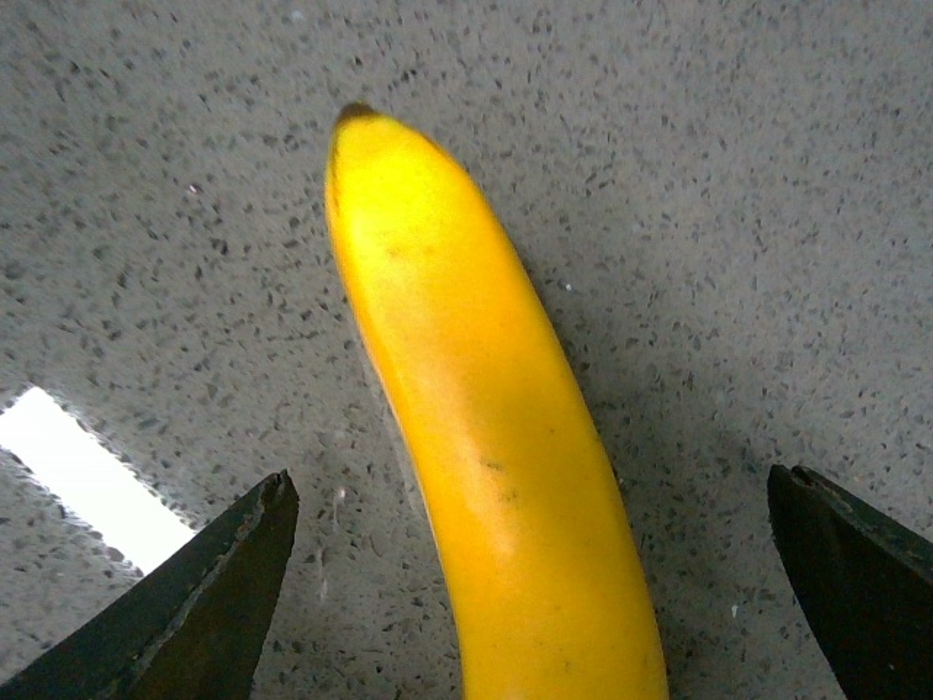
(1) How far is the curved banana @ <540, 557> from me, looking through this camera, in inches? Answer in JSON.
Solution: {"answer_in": 3.6}
